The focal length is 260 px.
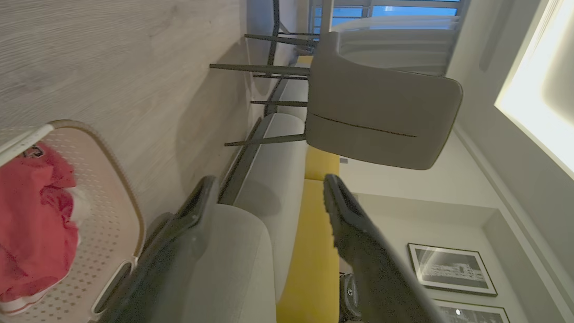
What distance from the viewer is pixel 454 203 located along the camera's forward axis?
8.494ft

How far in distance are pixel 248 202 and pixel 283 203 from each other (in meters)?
0.166

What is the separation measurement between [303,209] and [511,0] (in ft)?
11.229

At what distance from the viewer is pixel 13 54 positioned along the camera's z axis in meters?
0.346

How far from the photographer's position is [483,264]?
2.323m

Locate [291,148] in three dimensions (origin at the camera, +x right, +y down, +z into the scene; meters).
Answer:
(0.022, -0.080, 1.505)

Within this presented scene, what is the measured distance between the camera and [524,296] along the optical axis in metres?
2.045

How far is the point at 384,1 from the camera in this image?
340.9 cm

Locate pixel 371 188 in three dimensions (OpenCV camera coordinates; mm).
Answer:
(880, 277, 2727)

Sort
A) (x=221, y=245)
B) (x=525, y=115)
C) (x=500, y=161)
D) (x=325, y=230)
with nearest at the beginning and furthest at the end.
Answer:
(x=221, y=245), (x=325, y=230), (x=525, y=115), (x=500, y=161)

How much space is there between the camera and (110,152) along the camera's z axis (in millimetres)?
389

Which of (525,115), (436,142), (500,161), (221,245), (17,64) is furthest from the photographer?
(500,161)

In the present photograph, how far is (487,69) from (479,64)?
0.208 m

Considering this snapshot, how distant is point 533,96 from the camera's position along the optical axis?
248.0 centimetres

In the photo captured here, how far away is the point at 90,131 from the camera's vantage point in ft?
1.128

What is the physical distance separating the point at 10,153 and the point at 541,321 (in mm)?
2947

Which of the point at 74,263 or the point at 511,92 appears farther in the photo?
the point at 511,92

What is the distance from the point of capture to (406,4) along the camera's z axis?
11.123 ft

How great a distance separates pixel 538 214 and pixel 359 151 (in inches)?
93.65

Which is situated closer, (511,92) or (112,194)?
(112,194)

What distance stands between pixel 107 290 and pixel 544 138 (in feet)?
10.702

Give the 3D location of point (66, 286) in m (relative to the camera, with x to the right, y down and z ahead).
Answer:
(-0.365, 0.208, 0.401)
